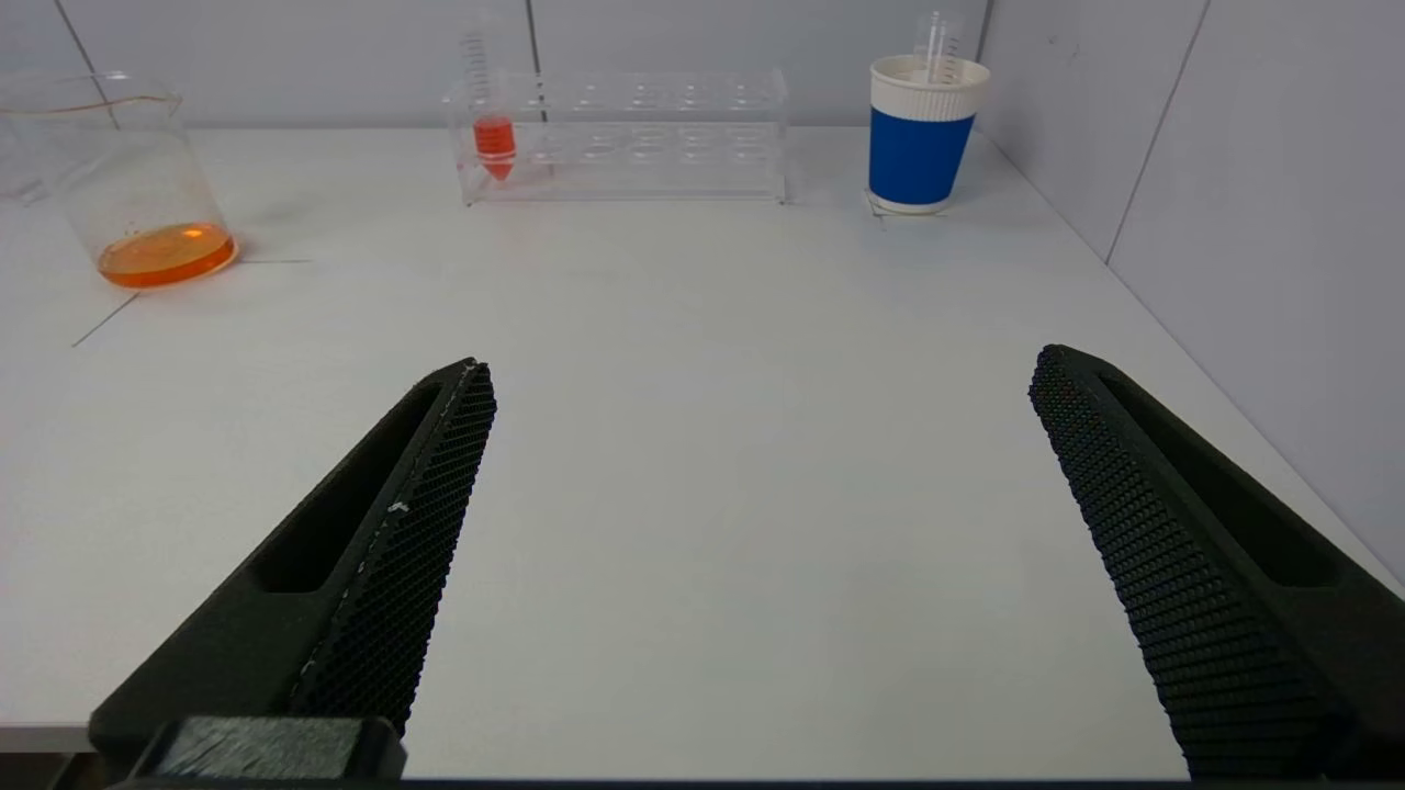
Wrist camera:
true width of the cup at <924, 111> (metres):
0.063
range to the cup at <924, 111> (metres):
0.453
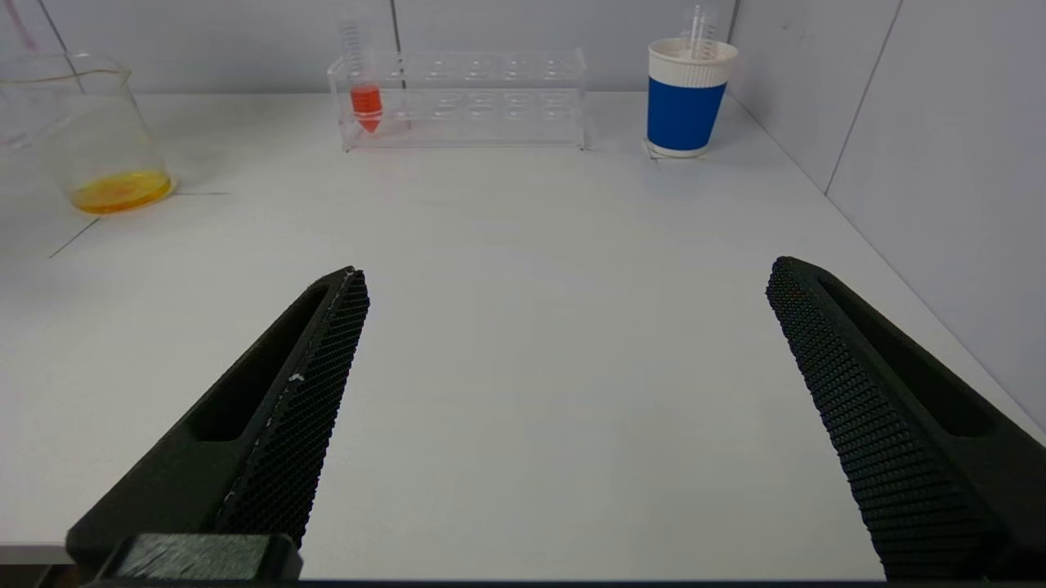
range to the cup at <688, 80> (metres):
0.449
